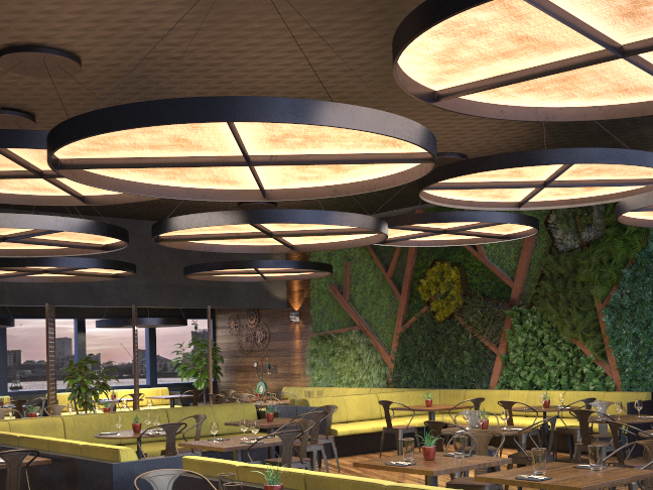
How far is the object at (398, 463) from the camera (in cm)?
690.6
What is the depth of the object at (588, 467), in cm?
638.3
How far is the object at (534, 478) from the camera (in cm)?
595.7
